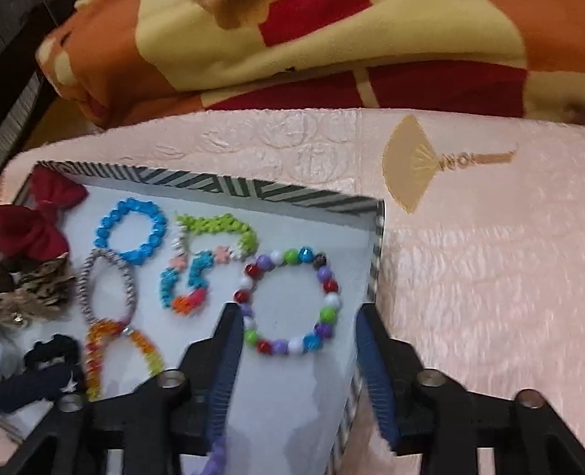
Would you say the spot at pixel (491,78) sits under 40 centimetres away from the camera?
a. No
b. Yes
b
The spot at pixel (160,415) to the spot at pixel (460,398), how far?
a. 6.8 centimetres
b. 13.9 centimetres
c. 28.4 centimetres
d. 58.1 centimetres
a
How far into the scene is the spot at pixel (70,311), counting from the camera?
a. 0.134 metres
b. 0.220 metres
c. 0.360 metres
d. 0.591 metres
b
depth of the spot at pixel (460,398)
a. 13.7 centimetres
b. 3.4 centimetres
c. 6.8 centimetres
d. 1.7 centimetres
c
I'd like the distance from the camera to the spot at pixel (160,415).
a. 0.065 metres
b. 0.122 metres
a
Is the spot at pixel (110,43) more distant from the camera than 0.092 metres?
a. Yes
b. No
a
